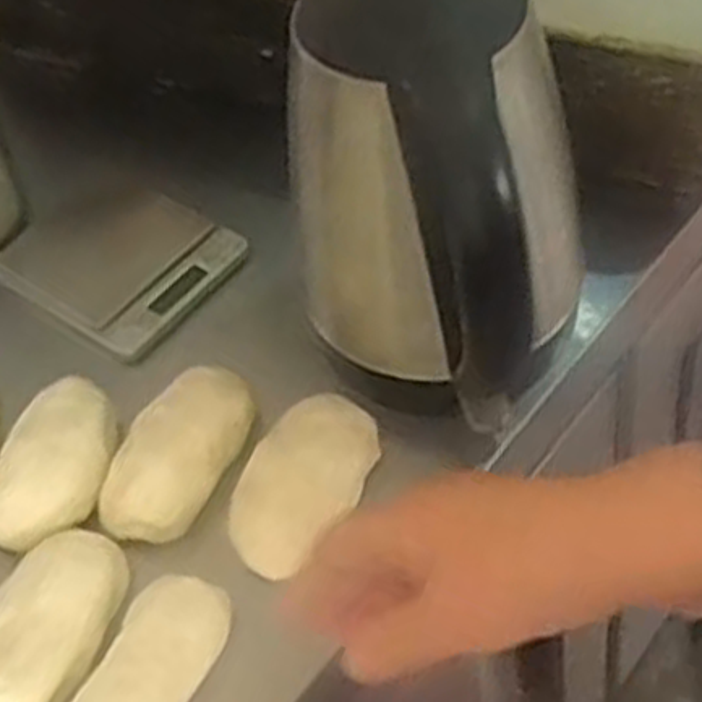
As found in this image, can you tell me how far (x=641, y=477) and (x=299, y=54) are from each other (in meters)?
0.24

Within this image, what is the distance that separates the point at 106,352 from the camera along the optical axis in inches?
26.78

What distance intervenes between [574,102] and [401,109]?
0.21 meters

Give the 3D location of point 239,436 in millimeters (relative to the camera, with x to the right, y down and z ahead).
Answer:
(-58, 44, 612)

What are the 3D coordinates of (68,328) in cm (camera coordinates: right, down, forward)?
(-16.5, -1.4, 69.1)

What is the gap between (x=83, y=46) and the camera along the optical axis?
2.629 ft

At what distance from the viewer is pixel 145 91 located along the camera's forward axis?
32.28 inches

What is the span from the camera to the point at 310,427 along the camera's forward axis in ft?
1.89

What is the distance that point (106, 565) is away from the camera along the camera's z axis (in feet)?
1.89

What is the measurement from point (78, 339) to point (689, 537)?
1.391ft

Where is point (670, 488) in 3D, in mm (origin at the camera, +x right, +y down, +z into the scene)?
(105, 45, 376)

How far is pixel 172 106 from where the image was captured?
0.82 meters

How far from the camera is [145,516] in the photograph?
1.956ft

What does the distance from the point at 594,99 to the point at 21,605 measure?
402mm

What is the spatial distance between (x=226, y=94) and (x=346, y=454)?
327mm

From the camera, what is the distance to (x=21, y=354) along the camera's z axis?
2.280 feet

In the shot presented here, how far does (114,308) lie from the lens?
2.260 feet

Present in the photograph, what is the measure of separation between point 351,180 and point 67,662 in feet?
0.83

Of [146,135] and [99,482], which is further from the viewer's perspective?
[146,135]
